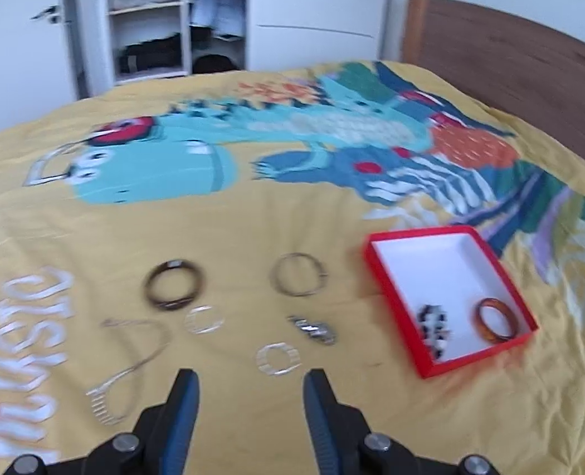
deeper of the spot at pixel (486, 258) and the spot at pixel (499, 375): The spot at pixel (486, 258)
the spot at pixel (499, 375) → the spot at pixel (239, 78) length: 122.2 cm
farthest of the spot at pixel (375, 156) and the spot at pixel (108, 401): The spot at pixel (375, 156)
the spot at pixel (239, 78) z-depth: 118.8 cm
